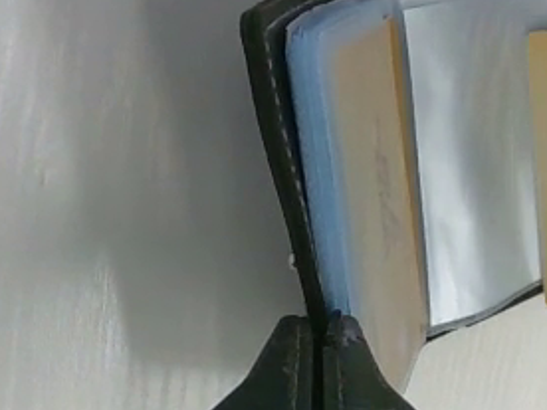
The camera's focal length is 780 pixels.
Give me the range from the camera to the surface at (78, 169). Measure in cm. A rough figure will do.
Depth: 16 cm.
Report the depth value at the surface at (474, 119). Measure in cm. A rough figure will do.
Depth: 20 cm.
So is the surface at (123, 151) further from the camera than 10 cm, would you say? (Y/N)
Y
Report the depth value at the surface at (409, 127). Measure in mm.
I'd say 189 mm.
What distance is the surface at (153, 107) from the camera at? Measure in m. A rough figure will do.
It's about 0.17 m away.
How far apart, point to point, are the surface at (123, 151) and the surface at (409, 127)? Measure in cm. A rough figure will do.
About 7 cm apart.
